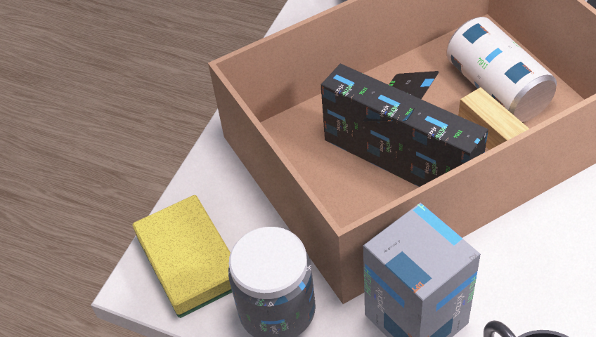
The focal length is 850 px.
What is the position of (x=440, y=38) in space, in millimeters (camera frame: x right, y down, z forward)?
(177, -161, 1054)

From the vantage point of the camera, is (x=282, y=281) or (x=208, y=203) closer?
(x=282, y=281)

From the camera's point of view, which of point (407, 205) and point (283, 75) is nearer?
point (407, 205)

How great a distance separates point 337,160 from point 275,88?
0.354ft

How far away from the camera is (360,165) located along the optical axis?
0.940 m

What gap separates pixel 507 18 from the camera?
1040 millimetres

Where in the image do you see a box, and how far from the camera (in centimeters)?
(398, 140), 87.8 centimeters

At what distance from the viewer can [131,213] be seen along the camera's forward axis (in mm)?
1953

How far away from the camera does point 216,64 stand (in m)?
0.889

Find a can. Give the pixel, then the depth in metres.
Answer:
(501, 68), 0.932 metres

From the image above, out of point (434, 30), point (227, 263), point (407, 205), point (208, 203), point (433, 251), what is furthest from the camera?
point (434, 30)

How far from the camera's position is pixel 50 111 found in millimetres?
2174

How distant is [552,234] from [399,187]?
0.541ft

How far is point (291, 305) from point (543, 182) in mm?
308

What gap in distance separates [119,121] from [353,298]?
4.635 ft

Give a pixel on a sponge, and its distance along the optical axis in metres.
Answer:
(185, 255), 0.853 metres

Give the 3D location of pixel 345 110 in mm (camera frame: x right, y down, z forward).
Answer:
(50, -61, 899)

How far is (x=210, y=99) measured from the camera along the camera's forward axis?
2160mm

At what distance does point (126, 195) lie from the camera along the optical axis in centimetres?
198.7

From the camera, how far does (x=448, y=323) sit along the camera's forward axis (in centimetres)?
77.2
